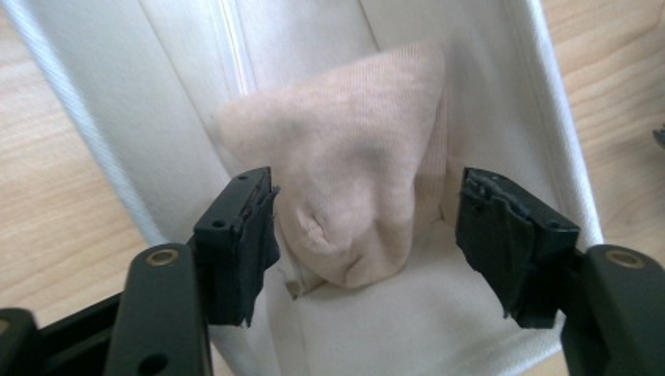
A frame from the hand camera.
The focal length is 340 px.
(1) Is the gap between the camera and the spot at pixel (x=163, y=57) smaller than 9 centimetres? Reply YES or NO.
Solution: NO
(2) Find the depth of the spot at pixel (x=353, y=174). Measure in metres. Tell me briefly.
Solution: The spot at pixel (x=353, y=174) sits 0.147 metres from the camera.
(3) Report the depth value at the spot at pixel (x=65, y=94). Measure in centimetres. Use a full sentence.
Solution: From the viewpoint of this photo, the spot at pixel (x=65, y=94) is 6.7 centimetres away.
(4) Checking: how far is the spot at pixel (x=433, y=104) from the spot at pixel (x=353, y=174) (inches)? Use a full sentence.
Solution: A straight line from the spot at pixel (x=433, y=104) to the spot at pixel (x=353, y=174) would be 1.8 inches long.
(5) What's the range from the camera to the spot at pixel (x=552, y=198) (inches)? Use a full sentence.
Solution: Measured from the camera, the spot at pixel (x=552, y=198) is 3.5 inches away.
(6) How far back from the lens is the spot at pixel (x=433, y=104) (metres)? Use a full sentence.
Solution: The camera sees the spot at pixel (x=433, y=104) at a depth of 0.144 metres.
